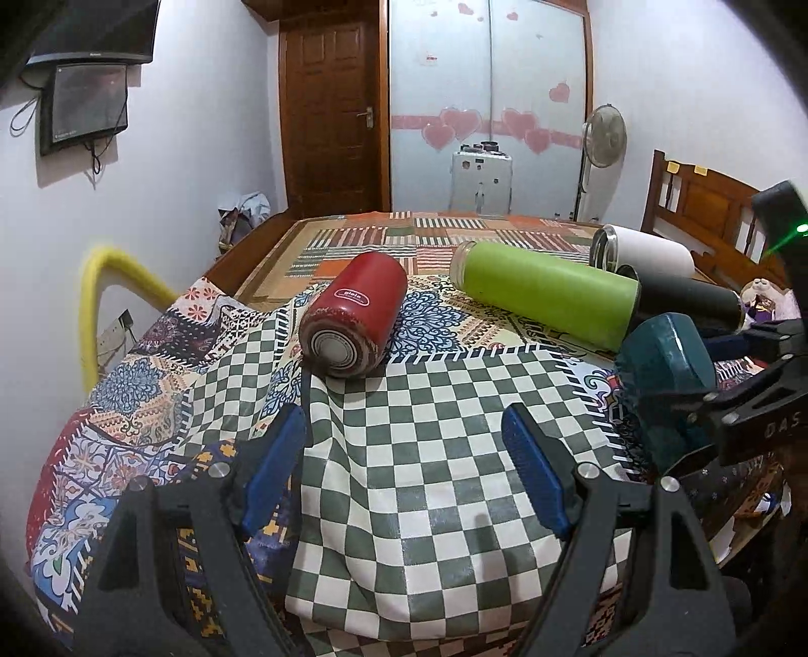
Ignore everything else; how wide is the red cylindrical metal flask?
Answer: 5.3 centimetres
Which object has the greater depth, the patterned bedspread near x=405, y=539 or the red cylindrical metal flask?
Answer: the red cylindrical metal flask
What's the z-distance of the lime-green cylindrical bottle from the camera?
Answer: 21.6 centimetres
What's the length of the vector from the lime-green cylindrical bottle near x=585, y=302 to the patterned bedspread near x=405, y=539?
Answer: 20.8 centimetres
